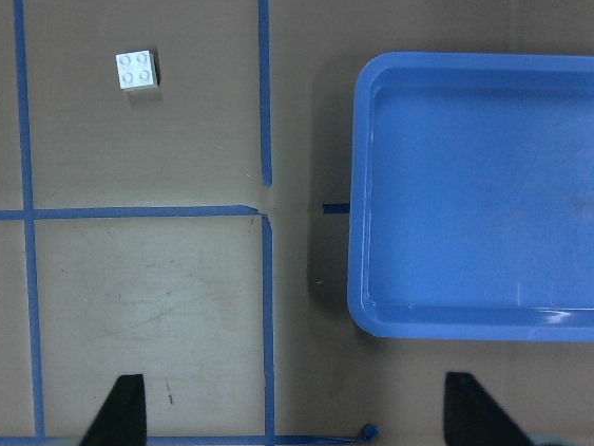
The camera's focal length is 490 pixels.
Q: In the gripper frame, what is the left/right and up/down move toward the tray near (x=479, y=194) in mm? No need to be exact. Use a full sentence.
A: To face the tray near (x=479, y=194) head-on, the hand should translate 204mm to the right and 31mm up.
Q: Moving forward 240mm along where it's aimed, does the hand stay short of the tray near (x=479, y=194)? True or false?
A: true
